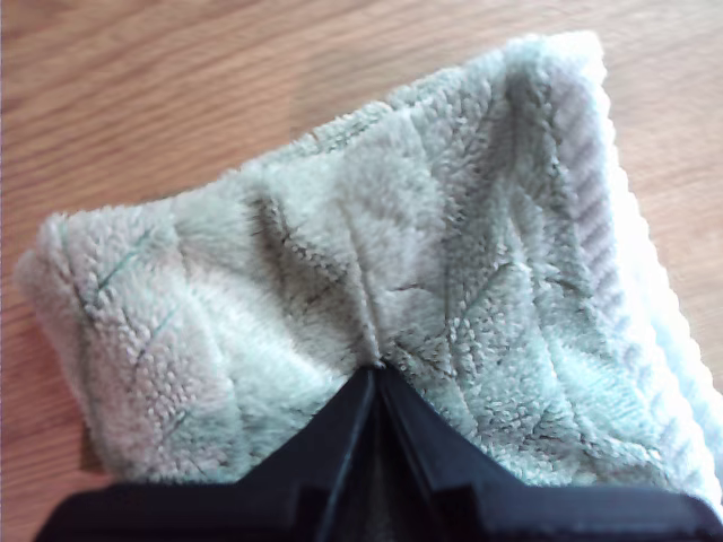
Q: So how far away from us is the towel near (x=373, y=271) in this picture?
A: Around 12.8 centimeters
Q: I'd like to know the distance between the towel near (x=373, y=271) and the point at (x=228, y=94).
A: Around 5.8 centimeters
Q: What's the z-distance of the point at (x=209, y=195) from the camera?
A: Around 12.8 centimeters
Q: I'm wondering how far the point at (x=145, y=413) is from the point at (x=541, y=80).
A: Around 12.4 centimeters
Q: What distance separates the point at (x=541, y=80) from the camera?
A: Around 12.0 centimeters
Q: Report the depth value at the point at (x=691, y=273).
A: Around 13.9 centimeters
Q: Estimate how far from the lens the point at (x=421, y=338) is.
A: Around 12.7 centimeters
Q: Along the viewing direction, how far away is the point at (x=228, y=94)?
A: Around 13.0 centimeters
